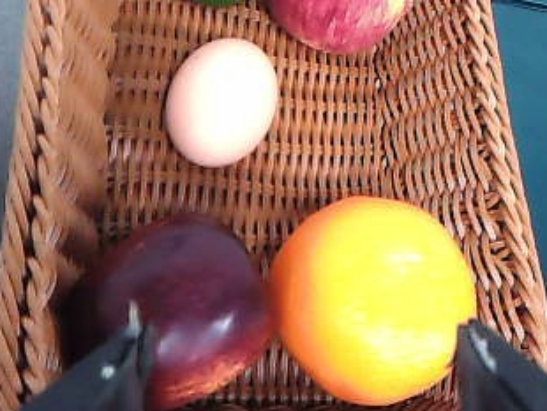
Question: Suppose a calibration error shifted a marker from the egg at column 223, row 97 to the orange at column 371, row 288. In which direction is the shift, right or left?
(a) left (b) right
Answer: b

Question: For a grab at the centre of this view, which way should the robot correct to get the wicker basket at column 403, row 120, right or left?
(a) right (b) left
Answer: a

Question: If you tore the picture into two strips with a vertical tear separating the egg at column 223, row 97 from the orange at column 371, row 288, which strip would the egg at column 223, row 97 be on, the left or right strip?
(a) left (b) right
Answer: a

